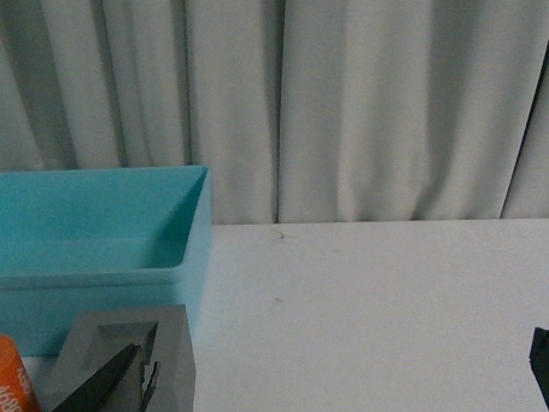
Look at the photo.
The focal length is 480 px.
1. Where in the image can you see the square-recess cube?
(173, 398)
